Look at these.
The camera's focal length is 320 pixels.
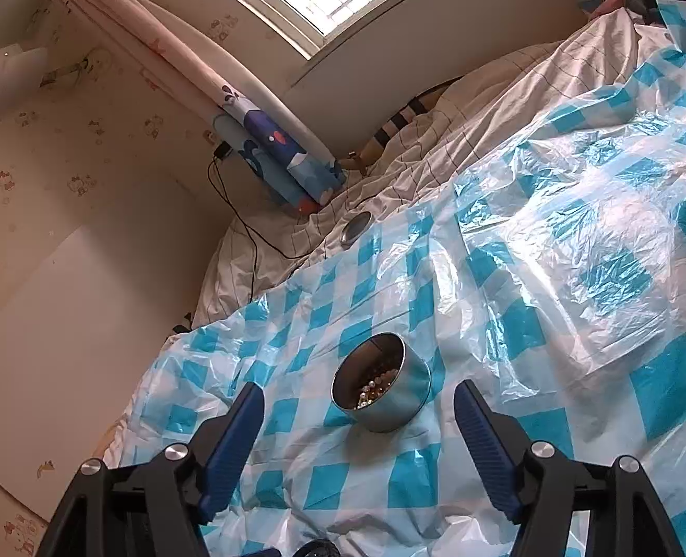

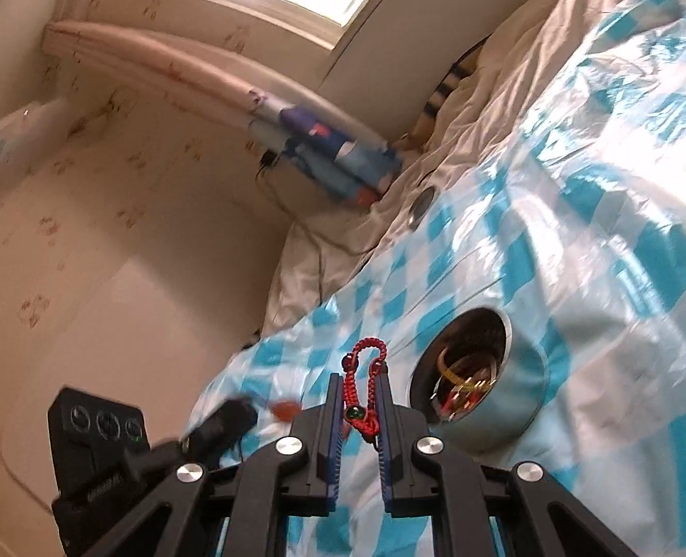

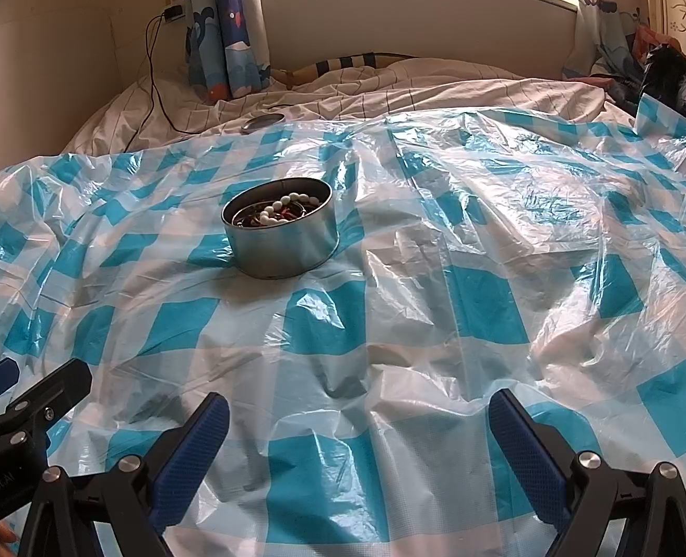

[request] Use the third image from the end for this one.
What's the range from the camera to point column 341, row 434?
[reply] about 340 millimetres
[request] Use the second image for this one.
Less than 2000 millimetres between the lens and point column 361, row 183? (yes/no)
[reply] yes
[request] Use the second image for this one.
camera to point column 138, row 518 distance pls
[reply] about 45 millimetres
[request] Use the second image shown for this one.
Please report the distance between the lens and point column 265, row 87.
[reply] about 845 millimetres
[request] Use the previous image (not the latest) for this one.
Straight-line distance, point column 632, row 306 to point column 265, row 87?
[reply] about 1023 millimetres
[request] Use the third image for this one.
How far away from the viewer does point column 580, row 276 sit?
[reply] about 196 millimetres
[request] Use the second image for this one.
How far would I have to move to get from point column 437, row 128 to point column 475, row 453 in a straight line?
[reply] about 776 millimetres
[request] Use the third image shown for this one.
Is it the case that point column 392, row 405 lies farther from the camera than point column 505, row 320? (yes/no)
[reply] no
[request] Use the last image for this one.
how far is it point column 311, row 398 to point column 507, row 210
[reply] about 231 millimetres
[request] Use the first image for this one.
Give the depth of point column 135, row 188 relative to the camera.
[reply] about 1081 millimetres
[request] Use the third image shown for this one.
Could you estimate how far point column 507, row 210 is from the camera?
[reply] about 262 millimetres
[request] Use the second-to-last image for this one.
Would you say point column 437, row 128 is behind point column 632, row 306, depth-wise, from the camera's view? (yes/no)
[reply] yes
